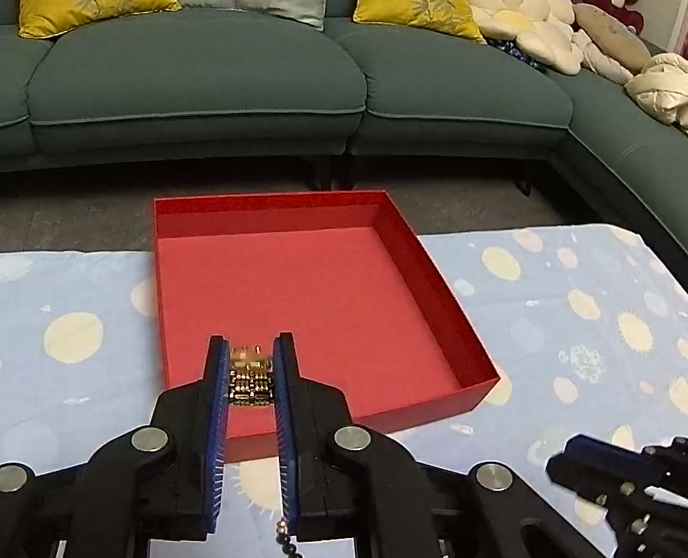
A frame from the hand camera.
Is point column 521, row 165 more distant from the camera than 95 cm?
yes
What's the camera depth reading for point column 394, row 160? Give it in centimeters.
139.8
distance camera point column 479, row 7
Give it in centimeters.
128.5
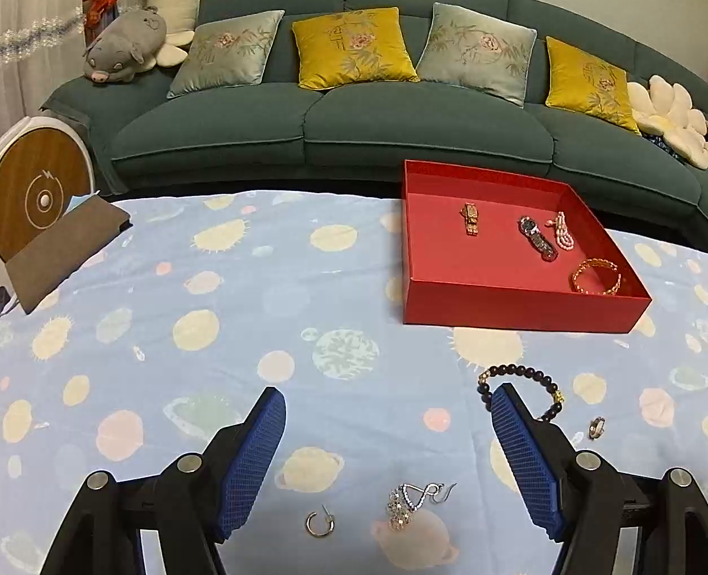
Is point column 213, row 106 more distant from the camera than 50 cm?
yes
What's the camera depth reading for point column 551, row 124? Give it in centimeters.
87.9
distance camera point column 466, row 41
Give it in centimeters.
99.5
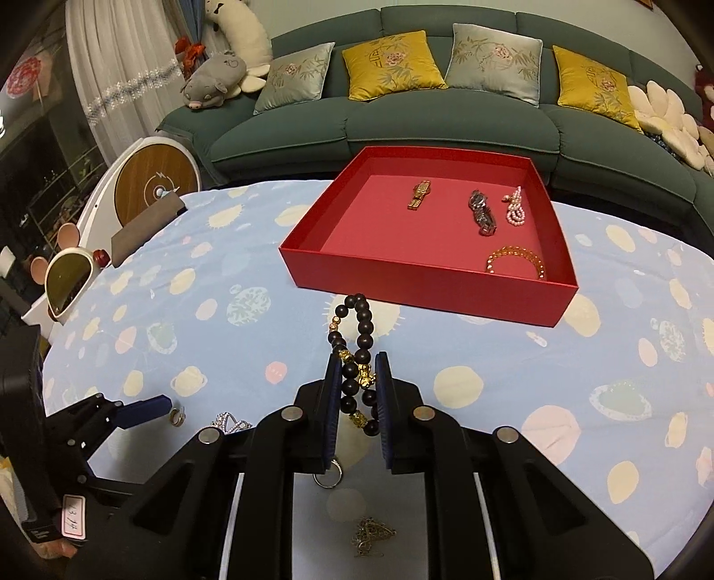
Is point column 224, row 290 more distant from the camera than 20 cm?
yes
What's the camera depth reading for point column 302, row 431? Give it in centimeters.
7.2
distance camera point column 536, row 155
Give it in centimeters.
62.4
